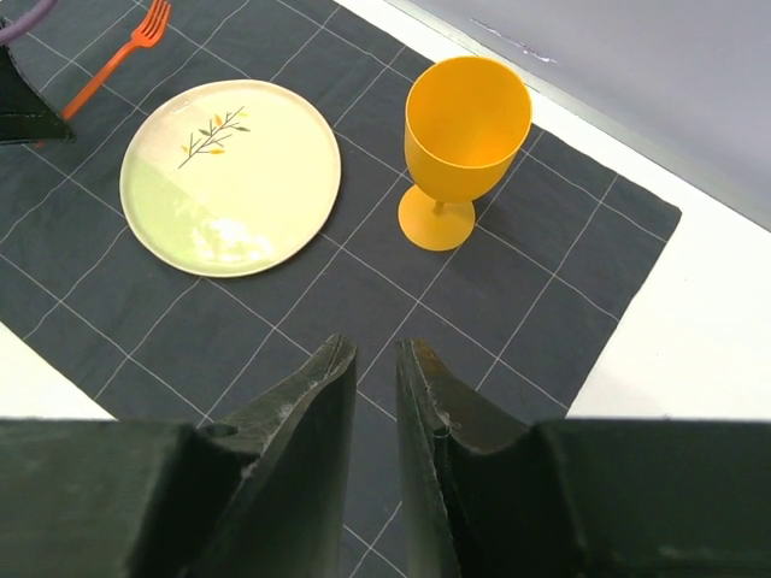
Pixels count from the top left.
Q: How far apart sideways are the gripper tips and the plate near (231,167), and in what direction?
A: 146 mm left
Q: Does the placemat near (521,310) sit on the left-hand side of the gripper in this picture?
A: no
Q: How much more forward travel do the fingers need to be level with the placemat near (521,310)?
A: 181 mm
Q: Forward distance along the gripper's pointing direction, fingertips to the plate near (231,167)?
A: 303 mm
